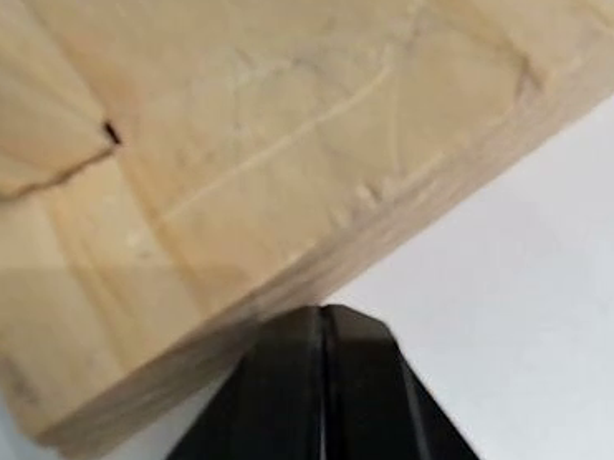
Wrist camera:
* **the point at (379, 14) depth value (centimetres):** 11
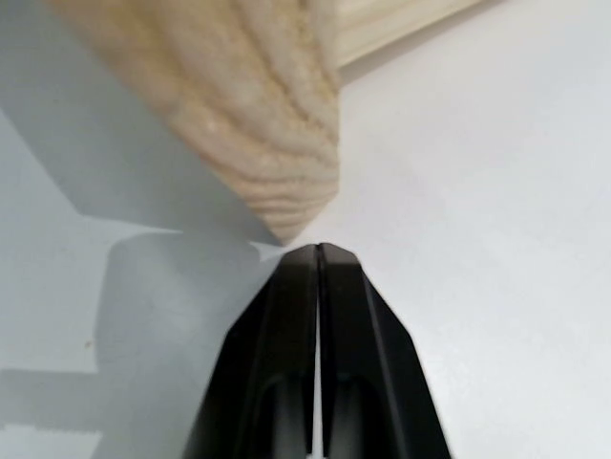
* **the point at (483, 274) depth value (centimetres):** 11
